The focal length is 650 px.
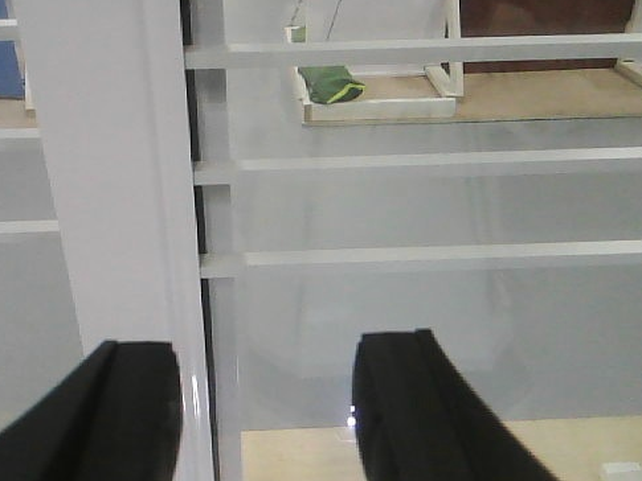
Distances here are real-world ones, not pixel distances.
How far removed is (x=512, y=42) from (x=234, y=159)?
0.545 feet

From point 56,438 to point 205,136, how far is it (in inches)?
12.18

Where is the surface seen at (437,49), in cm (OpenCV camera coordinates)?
(6.0, -9.9, 34.2)

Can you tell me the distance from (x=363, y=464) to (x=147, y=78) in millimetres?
266

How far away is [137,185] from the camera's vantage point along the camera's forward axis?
1.150 feet

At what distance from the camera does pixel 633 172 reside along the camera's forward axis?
402 mm

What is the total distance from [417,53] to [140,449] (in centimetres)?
29.5

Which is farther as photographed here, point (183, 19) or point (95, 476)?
point (183, 19)

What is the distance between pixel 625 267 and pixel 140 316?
302 millimetres

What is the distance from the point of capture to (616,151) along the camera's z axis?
15.25 inches

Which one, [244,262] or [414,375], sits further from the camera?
[244,262]

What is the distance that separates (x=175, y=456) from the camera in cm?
10.6

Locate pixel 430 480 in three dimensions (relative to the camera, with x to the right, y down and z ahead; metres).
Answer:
(0.013, 0.028, 0.079)

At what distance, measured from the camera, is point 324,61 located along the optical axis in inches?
13.92

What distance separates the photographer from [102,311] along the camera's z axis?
0.401 metres

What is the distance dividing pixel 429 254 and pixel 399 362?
32.5 centimetres

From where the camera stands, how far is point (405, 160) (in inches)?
15.21

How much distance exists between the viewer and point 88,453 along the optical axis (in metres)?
0.084

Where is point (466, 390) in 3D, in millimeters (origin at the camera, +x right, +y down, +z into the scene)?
(21, 22, 101)

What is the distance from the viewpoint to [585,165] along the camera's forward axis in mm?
387

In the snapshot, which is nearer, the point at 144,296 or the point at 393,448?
the point at 393,448
